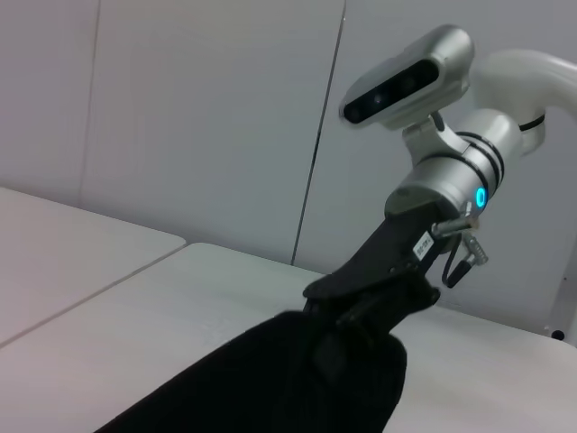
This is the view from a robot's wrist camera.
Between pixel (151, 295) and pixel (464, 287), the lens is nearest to pixel (151, 295).
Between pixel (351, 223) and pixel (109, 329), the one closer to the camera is pixel (109, 329).
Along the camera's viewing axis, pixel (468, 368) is 624 mm out.
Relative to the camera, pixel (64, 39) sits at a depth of 878 mm.
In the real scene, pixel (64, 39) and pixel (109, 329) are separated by 539 mm, point to point.
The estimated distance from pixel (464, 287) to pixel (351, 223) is 191 mm.
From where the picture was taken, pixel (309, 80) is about 810 mm away.
